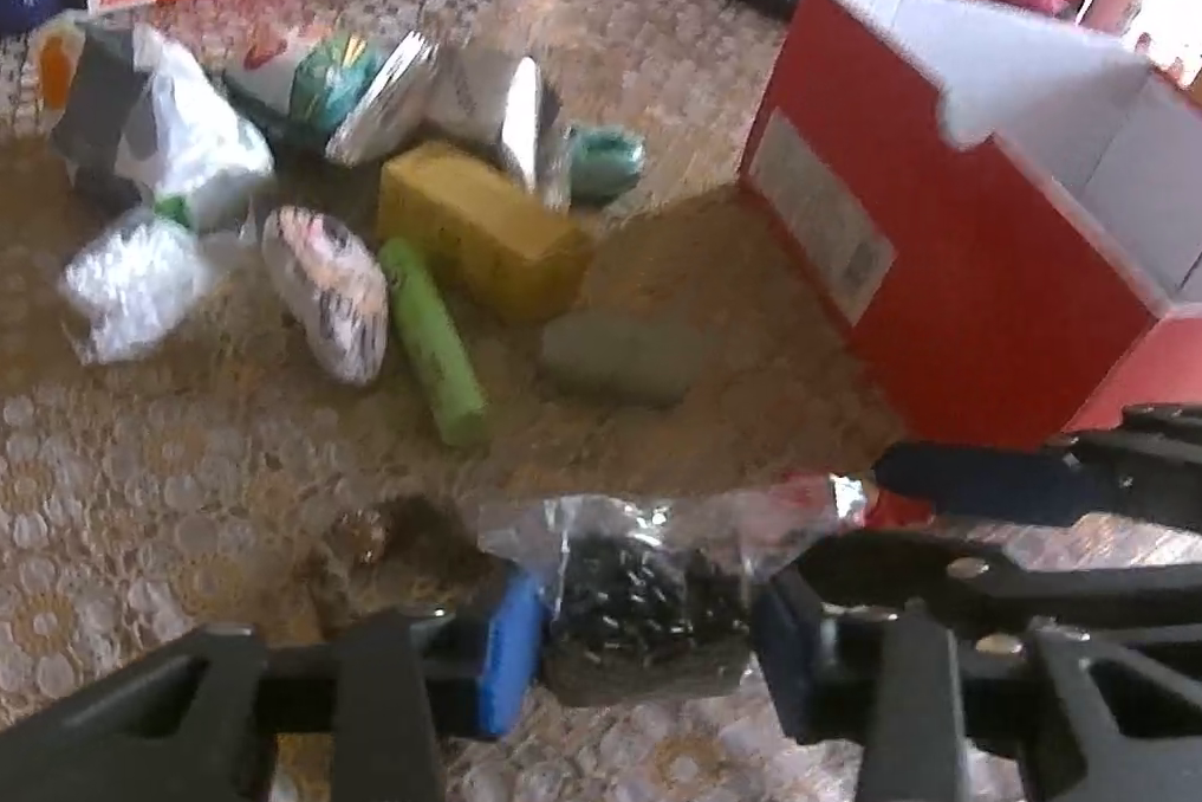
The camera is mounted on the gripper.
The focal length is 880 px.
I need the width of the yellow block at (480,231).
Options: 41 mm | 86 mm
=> 41 mm
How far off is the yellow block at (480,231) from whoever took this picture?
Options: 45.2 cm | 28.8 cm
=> 28.8 cm
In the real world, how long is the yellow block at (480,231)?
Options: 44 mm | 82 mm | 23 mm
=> 82 mm
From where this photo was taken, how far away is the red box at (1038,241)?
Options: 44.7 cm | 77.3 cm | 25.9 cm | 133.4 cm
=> 25.9 cm
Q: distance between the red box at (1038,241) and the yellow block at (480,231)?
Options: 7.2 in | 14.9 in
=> 7.2 in
